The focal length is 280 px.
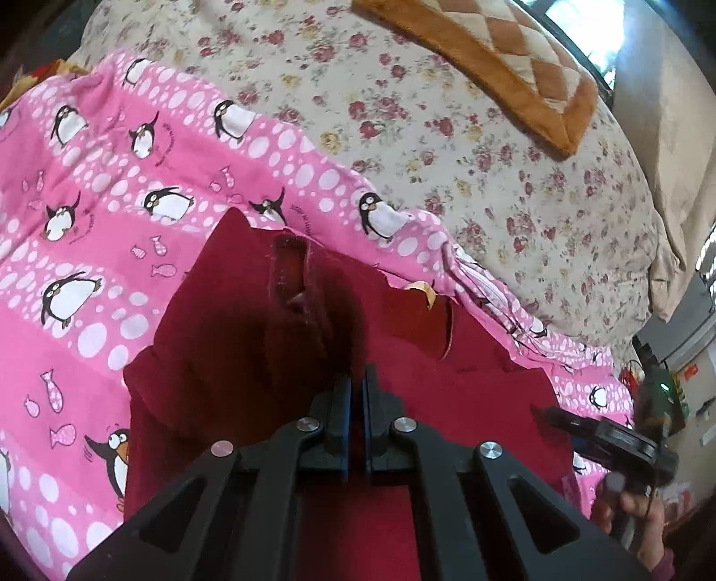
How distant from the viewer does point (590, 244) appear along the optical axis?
0.392 metres

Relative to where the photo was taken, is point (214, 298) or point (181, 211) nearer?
point (214, 298)

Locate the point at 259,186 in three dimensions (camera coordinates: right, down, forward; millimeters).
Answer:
(-101, -116, 252)

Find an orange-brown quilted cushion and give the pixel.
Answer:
(515, 58)

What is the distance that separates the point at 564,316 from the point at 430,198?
328 millimetres

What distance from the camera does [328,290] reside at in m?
0.157

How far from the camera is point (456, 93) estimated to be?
0.266 metres

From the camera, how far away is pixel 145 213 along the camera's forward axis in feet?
0.618

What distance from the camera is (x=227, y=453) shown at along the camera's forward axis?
6.5 centimetres

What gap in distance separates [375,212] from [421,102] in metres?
0.169

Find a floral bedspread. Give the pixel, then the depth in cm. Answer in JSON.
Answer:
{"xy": [448, 134], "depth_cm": 28.9}

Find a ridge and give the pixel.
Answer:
[291, 277]

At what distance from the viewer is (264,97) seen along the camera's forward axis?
0.796 ft

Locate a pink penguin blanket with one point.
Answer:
[112, 224]

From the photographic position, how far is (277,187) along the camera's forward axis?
0.832 feet

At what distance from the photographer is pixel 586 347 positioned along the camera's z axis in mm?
424

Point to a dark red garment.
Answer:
[475, 371]

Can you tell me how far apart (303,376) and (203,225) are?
181mm

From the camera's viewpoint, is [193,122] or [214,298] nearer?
[214,298]

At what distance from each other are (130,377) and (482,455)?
15.4 cm

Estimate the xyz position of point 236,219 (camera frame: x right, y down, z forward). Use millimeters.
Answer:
(-95, -63, 195)
